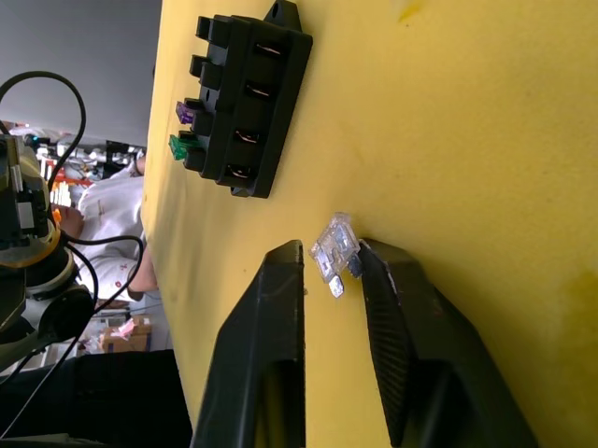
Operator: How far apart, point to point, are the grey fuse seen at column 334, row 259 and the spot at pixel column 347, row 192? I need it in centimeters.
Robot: 2.1 cm
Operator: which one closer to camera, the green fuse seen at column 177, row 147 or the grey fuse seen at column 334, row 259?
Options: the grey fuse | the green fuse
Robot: the grey fuse
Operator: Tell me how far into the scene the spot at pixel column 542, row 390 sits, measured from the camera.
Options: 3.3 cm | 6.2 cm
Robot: 6.2 cm
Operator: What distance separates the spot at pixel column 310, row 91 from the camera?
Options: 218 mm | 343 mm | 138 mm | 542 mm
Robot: 138 mm
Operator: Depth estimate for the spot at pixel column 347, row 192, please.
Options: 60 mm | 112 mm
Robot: 112 mm
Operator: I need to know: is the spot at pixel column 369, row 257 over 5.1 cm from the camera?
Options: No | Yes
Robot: Yes
